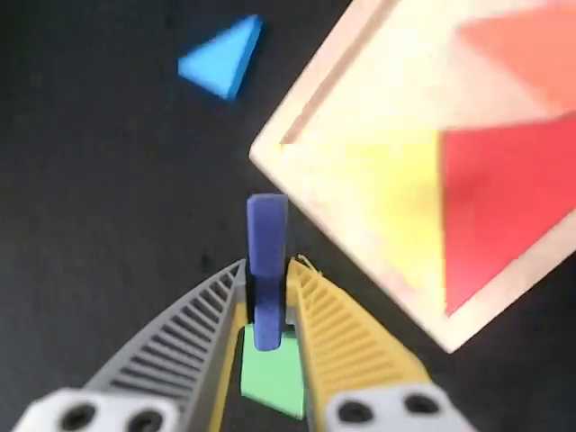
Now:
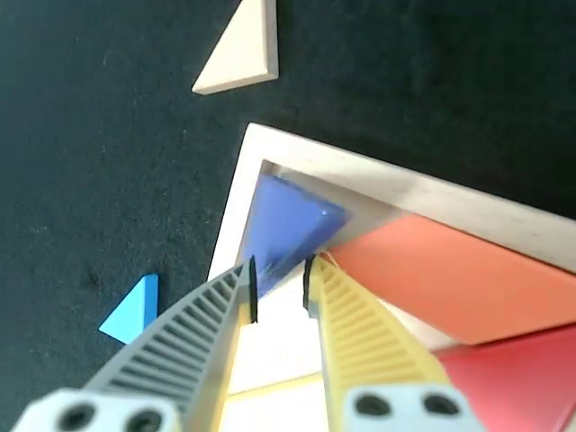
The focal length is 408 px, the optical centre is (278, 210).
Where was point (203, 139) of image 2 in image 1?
out of view
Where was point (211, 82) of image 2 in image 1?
out of view
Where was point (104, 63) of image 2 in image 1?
out of view
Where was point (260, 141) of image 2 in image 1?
out of view
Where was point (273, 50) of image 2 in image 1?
out of view
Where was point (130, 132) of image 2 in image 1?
out of view
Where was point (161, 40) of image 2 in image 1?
out of view
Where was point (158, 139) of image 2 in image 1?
out of view
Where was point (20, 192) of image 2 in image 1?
out of view
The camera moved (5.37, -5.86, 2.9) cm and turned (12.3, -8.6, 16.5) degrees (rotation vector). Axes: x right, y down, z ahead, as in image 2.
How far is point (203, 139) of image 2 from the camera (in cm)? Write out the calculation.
In image 1: out of view, so can't triangulate
Estimated depth ~ 16.5 cm
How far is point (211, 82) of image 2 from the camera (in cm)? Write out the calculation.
In image 1: out of view, so can't triangulate
Estimated depth ~ 15.1 cm
